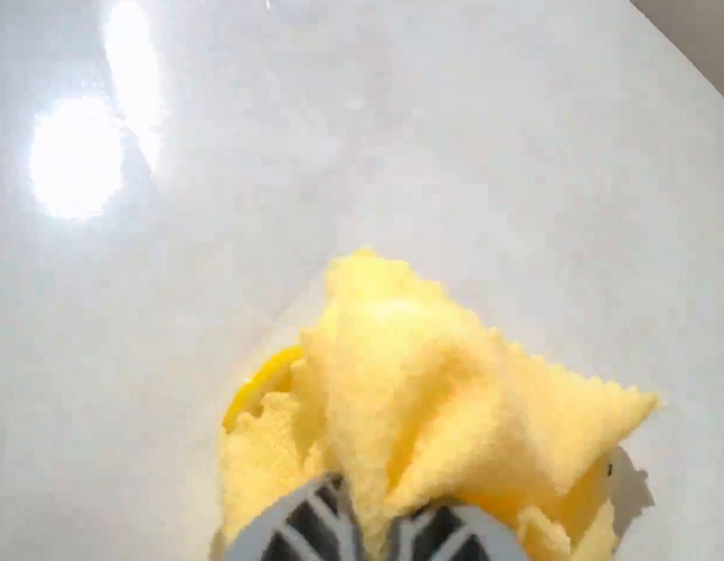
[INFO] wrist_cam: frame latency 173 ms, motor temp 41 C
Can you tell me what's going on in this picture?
A gripper with grey and black striped fingers is holding a crumpled yellow cloth over a shiny, pale surface, with a curved bright yellow edge peeking out beside the cloth.
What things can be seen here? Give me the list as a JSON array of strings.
["yellow cloth", "gripper fingers", "curved yellow edge", "pale shiny surface"]
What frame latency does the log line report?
173 ms
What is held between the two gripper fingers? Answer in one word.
Cloth
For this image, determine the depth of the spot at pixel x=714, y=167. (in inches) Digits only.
19.1
